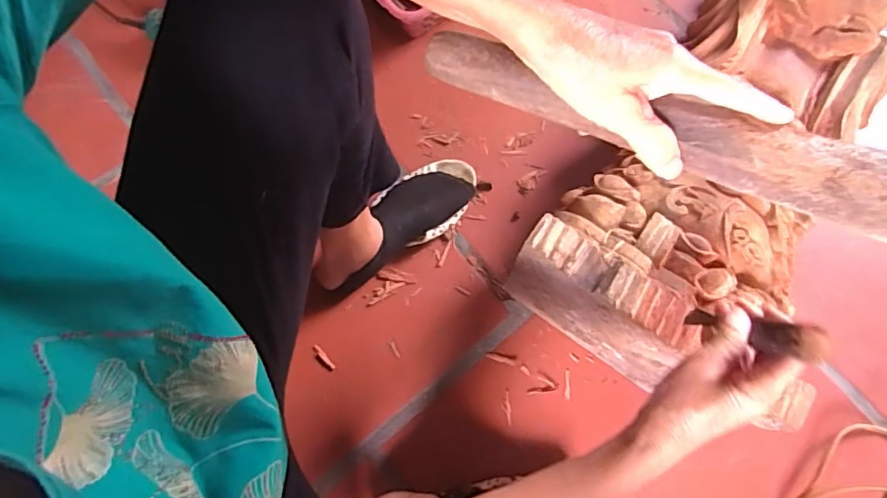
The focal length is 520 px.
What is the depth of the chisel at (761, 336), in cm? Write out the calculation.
Endpoints: (684, 324), (826, 342)
Actual span ~ 11.1 cm
Span in the image = sqrt((826 - 684)**2 + (342 - 324)**2) = 143 px
Distance from the camera = focal length * actual span / span in the image = 520 * 11.1 / 143 = 40.4 cm
